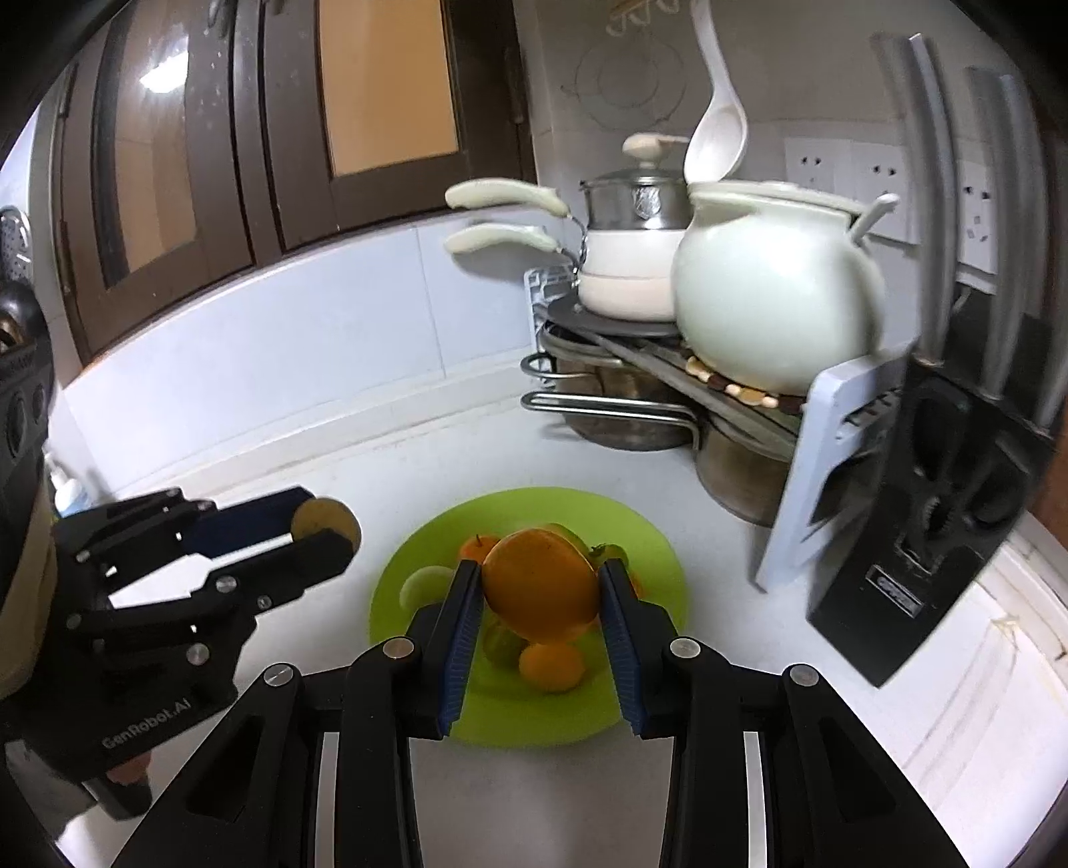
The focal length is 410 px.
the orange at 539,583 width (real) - 35 millimeters
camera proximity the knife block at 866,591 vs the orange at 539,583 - The orange
